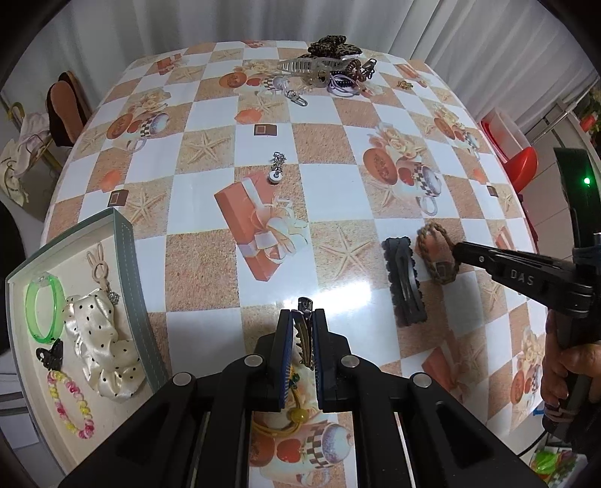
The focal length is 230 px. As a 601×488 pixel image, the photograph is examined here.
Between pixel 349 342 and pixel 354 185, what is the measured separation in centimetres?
15.0

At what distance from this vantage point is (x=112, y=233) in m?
0.16

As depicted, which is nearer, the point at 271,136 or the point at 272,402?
the point at 272,402

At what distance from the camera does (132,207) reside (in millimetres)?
180

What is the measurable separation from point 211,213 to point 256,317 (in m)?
0.10

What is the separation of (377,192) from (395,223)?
0.124 ft

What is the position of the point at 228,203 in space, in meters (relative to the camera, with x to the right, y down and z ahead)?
(-0.067, -0.048, 0.197)

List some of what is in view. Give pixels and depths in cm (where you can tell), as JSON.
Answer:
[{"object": "metal hair clip", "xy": [305, 330], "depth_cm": 12.3}, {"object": "grey-rimmed tray", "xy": [129, 285], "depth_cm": 14.0}, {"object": "small silver charm", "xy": [277, 171], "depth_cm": 20.4}, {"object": "dotted white scrunchie", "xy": [101, 349]}, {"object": "green bangle", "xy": [44, 311]}, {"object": "red stool", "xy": [522, 165]}]

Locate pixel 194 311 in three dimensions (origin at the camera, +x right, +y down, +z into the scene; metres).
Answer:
(-0.086, 0.043, 0.166)

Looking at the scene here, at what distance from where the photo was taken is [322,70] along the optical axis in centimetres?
26.0

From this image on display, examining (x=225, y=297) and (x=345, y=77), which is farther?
(x=345, y=77)

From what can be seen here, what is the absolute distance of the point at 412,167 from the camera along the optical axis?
24.9 centimetres

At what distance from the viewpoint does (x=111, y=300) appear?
0.15 metres

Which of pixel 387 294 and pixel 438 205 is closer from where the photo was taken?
pixel 387 294

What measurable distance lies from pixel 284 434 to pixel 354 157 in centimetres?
27.8

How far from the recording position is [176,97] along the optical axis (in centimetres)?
23.5

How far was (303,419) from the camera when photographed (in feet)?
0.48

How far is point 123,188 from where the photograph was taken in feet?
0.60
